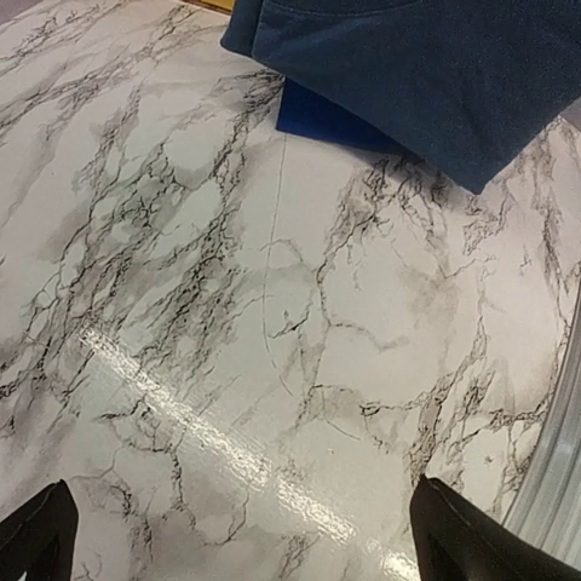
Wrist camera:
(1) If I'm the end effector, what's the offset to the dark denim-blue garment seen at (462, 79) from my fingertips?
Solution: 5.4 in right, 5.0 in up and 7.1 in forward.
